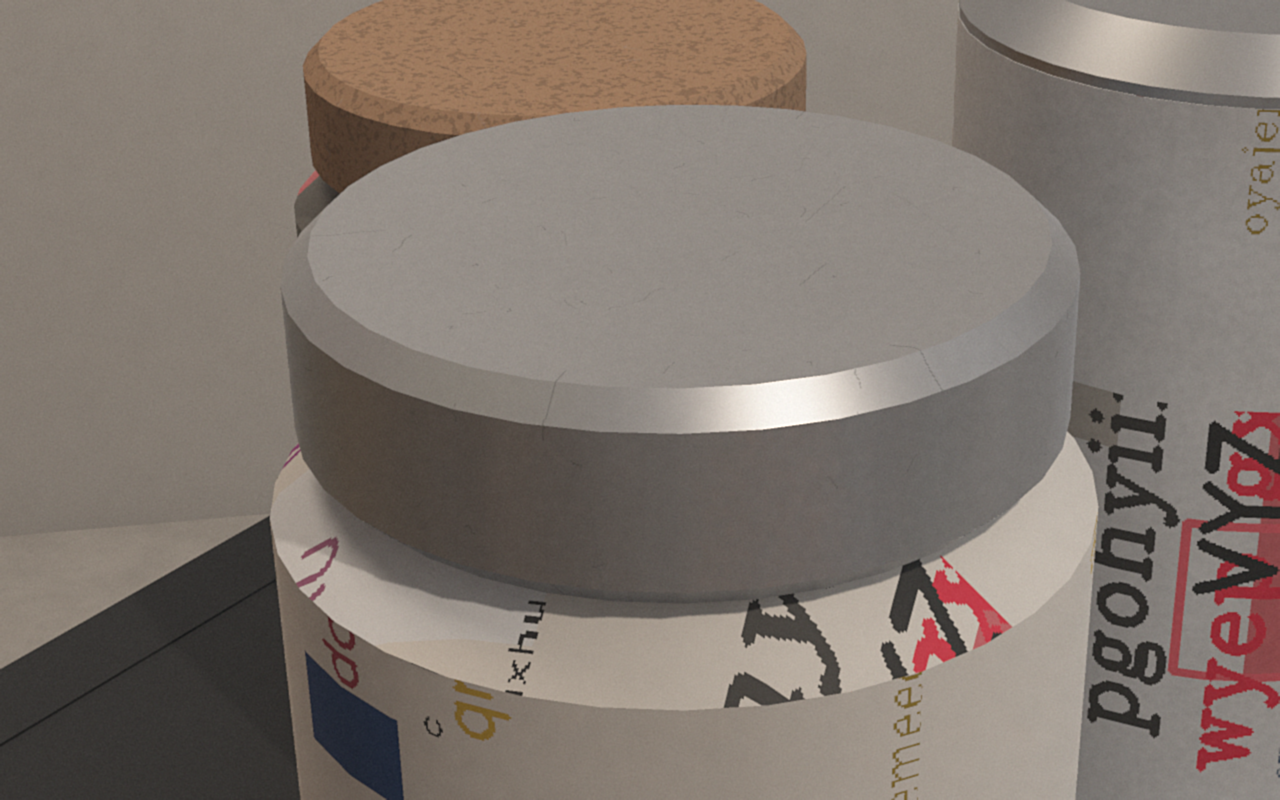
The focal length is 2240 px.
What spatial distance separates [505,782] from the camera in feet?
0.473

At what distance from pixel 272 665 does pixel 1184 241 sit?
19.7 cm

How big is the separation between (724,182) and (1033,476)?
0.108 feet

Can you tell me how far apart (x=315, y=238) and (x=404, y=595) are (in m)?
0.027

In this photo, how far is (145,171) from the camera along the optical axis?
251.0 centimetres

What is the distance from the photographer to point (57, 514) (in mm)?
2682

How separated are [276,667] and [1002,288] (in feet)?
0.723

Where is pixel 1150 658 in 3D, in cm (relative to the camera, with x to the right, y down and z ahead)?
(4.7, 2.4, 20.5)

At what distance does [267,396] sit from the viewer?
8.701 feet

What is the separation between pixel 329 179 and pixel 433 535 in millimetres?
131

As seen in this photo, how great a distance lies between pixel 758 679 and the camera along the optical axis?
0.139m

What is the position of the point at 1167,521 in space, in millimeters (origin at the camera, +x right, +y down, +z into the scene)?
(47, 11, 199)

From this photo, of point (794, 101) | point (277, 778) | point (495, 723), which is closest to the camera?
point (495, 723)

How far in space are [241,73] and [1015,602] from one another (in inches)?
94.64

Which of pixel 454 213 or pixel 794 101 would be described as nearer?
pixel 454 213

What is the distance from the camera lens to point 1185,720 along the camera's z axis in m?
0.207

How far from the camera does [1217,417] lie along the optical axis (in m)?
0.193

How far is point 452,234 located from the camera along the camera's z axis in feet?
0.513

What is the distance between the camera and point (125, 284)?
256.6cm

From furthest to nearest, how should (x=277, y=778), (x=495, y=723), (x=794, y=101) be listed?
(x=277, y=778), (x=794, y=101), (x=495, y=723)

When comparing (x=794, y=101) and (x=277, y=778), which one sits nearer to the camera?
(x=794, y=101)

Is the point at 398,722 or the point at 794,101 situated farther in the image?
the point at 794,101

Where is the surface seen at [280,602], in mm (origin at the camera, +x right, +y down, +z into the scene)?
(-26, 15, 163)
